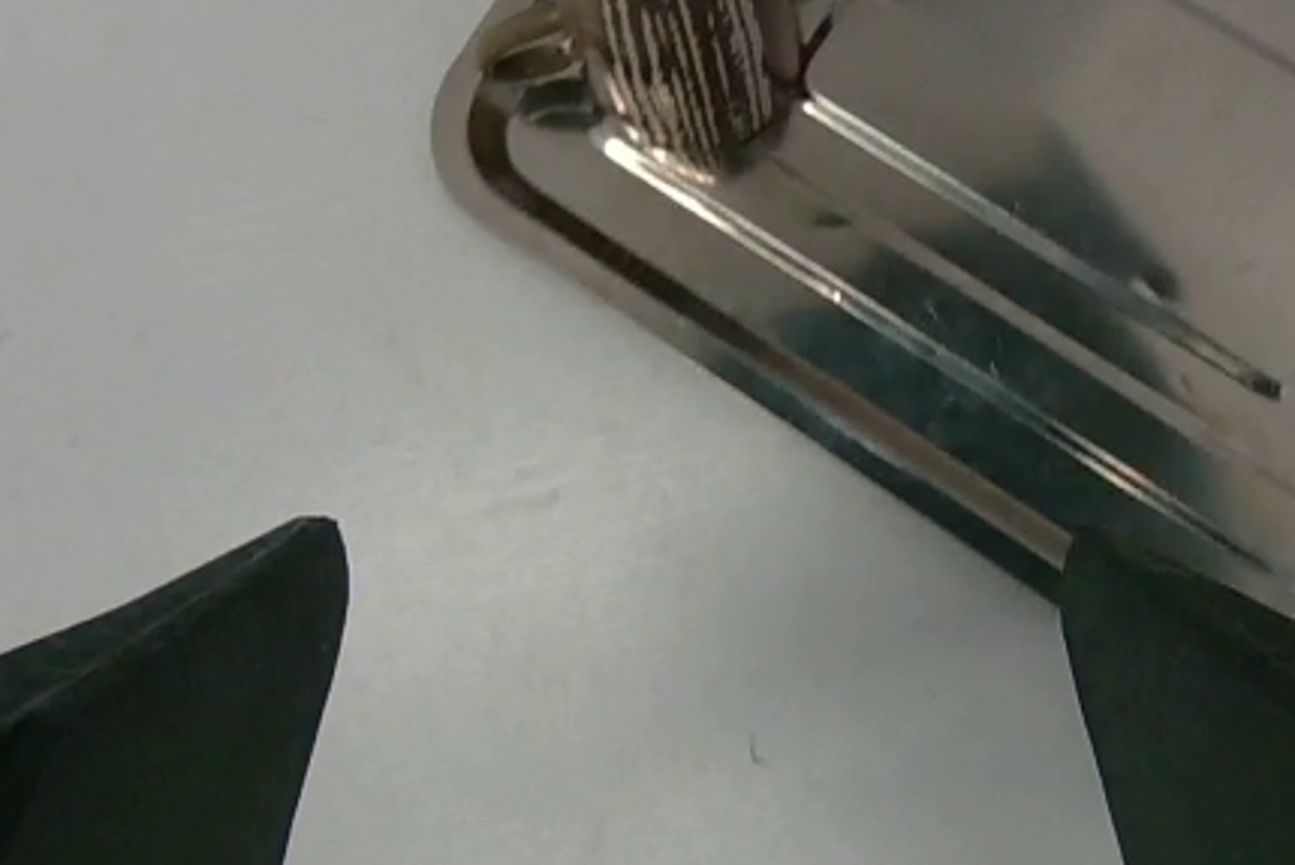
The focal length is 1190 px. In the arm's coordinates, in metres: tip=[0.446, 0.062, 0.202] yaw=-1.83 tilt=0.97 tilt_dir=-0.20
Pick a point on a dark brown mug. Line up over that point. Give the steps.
Dark brown mug: at (676, 13)
Where the gripper would land: (765, 533)
Error right in the picture: about -0.018 m
Error up in the picture: about 0.123 m
Picture right, in the arm's axes = (cos(yaw), sin(yaw)) = (cos(-1.83), sin(-1.83)) = (-0.256, -0.967)
Picture up, in the arm's axes = (-sin(yaw), cos(yaw)) = (0.967, -0.256)
Move = error right * picture right + error up * picture up = -0.018 * (-0.256, -0.967) + 0.123 * (0.967, -0.256) = (0.124, -0.014) m
Goal = tip + move = (0.446, 0.062) + (0.124, -0.014) = (0.570, 0.048) m
Length of the move = sqrt(0.124^2 + (-0.014)^2) = 0.125 m
Lined up before moving (within 0.02 m)? 0.125 >= 0.02, so no
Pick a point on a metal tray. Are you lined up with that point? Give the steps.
Metal tray: at (1218, 206)
Where the gripper would land: (765, 533)
Error right in the picture: about 0.132 m
Error up in the picture: about 0.096 m
Picture right, in the arm's axes = (cos(yaw), sin(yaw)) = (cos(-1.83), sin(-1.83)) = (-0.256, -0.967)
Picture up, in the arm's axes = (-sin(yaw), cos(yaw)) = (0.967, -0.256)
Move = error right * picture right + error up * picture up = 0.132 * (-0.256, -0.967) + 0.096 * (0.967, -0.256) = (0.059, -0.152) m
Goal = tip + move = (0.446, 0.062) + (0.059, -0.152) = (0.505, -0.090) m
Length of the move = sqrt(0.059^2 + (-0.152)^2) = 0.163 m
Lined up (within 0.02 m)? 0.163 >= 0.02, so no
